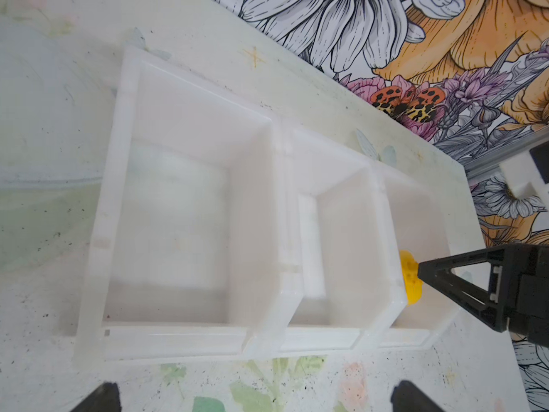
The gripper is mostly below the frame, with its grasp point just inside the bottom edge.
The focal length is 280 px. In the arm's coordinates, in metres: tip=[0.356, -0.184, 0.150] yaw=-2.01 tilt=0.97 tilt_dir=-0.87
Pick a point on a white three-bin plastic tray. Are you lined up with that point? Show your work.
White three-bin plastic tray: pixel (252, 227)
Spot straight below the gripper: (156, 382)
Gap right in the image ≈ 0.052 m
Gap up in the image ≈ 0.108 m
Image right, in the arm's axes = (cos(yaw), sin(yaw)) = (cos(-2.01), sin(-2.01)) = (-0.425, -0.905)
Image up, in the arm's axes = (-sin(yaw), cos(yaw)) = (0.905, -0.425)
Move = gap right × image right + gap up × image up = 0.052 × (-0.425, -0.905) + 0.108 × (0.905, -0.425) = (0.076, -0.093) m
Target = tip + move = (0.356, -0.184) + (0.076, -0.093) = (0.432, -0.277) m
Length of the move = √(0.076² + (-0.093)²) = 0.120 m
Lined up (within 0.02 m)? 0.120 ≥ 0.02, so no
